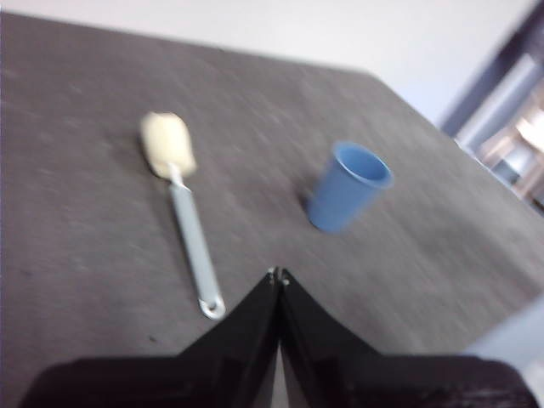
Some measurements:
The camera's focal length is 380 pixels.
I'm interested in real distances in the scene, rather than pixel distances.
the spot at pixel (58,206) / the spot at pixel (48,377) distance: 38.6 cm
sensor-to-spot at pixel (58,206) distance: 39.0 cm
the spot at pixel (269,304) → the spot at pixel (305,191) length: 48.4 cm
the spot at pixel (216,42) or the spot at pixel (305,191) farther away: the spot at pixel (216,42)
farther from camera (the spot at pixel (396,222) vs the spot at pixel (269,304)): the spot at pixel (396,222)
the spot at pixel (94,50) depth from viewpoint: 62.9 cm
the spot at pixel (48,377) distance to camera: 5.4 cm
